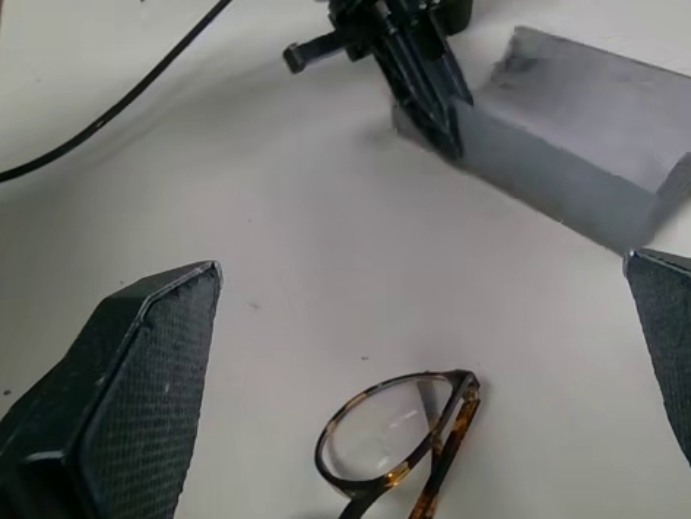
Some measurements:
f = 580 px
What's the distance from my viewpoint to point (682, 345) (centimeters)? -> about 8.3cm
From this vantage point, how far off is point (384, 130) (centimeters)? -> about 34.1cm
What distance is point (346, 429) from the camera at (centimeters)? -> about 20.9cm
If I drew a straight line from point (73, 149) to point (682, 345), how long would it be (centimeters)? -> about 34.4cm
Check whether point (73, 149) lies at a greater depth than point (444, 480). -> yes
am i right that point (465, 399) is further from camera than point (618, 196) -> no
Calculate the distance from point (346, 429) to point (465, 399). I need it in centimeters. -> about 4.4cm
